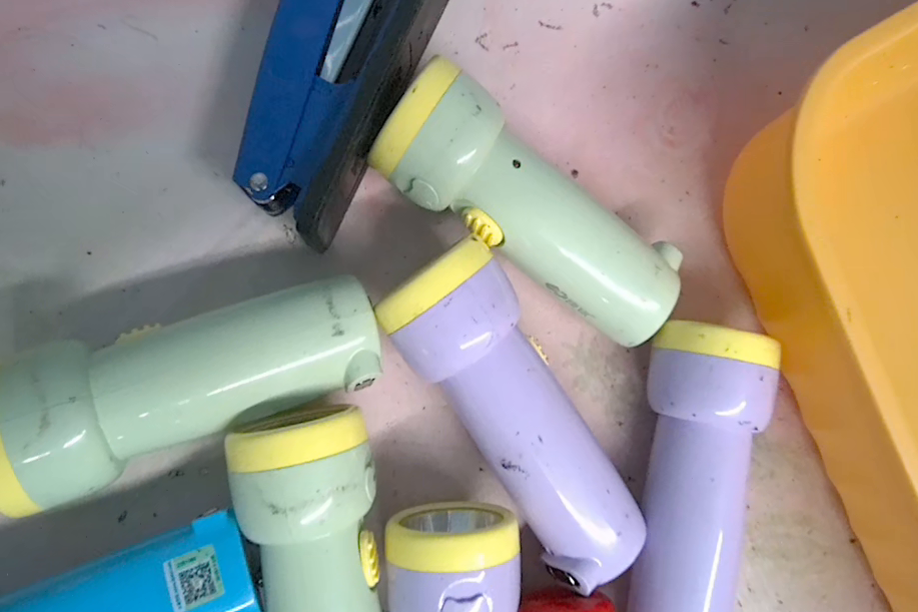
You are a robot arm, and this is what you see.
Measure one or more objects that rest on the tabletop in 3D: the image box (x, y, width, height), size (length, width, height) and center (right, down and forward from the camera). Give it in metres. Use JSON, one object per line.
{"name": "light green flashlight", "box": [369, 57, 312, 290], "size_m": [0.117, 0.039, 0.043], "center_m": [0.026, -0.030, 0.247]}

